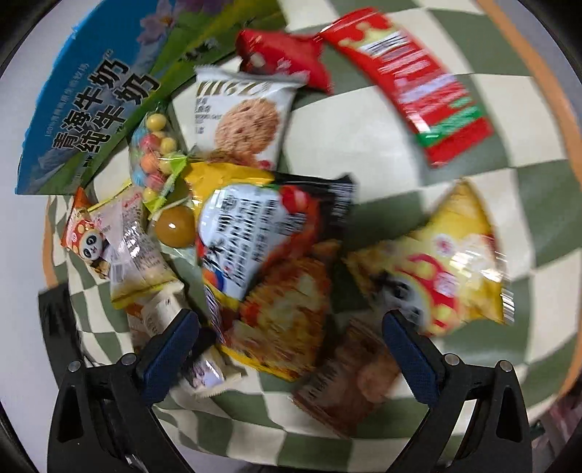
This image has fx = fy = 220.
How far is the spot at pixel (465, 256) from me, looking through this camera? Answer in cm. 9.1 cm.
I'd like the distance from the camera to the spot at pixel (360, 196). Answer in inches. 4.8 in.
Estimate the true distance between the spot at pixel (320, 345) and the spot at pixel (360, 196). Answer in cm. 9.9 cm.
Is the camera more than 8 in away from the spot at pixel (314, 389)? Nope.
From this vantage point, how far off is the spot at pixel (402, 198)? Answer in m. 0.112 m.
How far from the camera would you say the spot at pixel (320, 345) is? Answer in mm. 142 mm.
